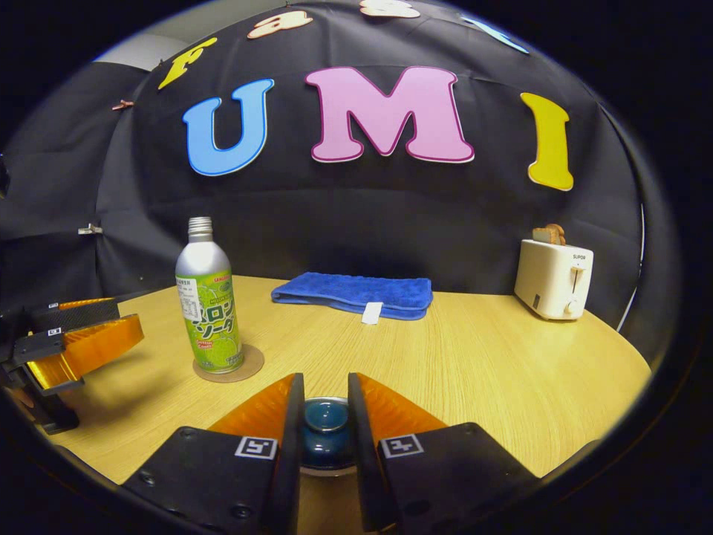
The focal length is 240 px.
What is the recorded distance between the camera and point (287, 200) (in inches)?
22.72

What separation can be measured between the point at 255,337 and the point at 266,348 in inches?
1.66

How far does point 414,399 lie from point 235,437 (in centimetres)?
21.2

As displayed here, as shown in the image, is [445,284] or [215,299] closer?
[215,299]

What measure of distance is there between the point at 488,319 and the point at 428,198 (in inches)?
13.08

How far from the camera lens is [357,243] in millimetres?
606

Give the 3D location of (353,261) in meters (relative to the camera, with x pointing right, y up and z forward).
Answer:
(-0.006, 0.017, 0.631)

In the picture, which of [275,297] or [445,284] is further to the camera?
[445,284]

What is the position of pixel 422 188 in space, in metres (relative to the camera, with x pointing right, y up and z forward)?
(0.160, 0.208, 0.516)

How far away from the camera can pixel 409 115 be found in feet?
1.415

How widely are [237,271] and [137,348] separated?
496 mm

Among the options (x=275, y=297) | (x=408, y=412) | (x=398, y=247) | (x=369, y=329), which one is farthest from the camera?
(x=398, y=247)

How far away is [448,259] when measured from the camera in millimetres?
581

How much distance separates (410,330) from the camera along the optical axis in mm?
405

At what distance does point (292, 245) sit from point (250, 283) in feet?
0.644

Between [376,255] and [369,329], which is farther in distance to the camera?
[376,255]

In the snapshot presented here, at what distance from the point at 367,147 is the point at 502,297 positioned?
0.561 m

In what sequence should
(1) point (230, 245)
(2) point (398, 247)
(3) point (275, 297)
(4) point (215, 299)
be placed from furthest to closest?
1. (1) point (230, 245)
2. (2) point (398, 247)
3. (3) point (275, 297)
4. (4) point (215, 299)

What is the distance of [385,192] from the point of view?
1.757ft

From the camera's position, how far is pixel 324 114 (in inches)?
18.18

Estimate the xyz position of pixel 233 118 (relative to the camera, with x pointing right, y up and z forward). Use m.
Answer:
(-0.318, 0.478, 0.471)

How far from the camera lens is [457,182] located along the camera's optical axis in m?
0.491

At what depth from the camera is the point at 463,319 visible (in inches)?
17.53
